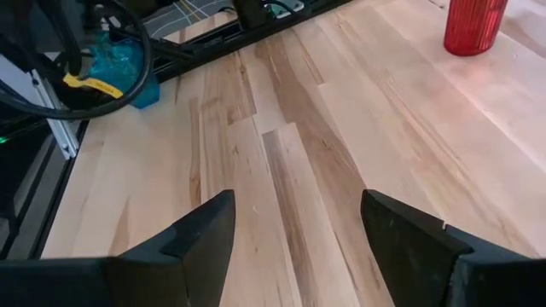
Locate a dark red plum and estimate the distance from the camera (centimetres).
I don't see the dark red plum anywhere in the frame.
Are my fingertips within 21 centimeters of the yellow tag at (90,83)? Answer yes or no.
no
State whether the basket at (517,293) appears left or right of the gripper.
I don't see any basket in this image.
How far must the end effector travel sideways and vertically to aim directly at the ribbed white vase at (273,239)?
There isn't a ribbed white vase in this view.
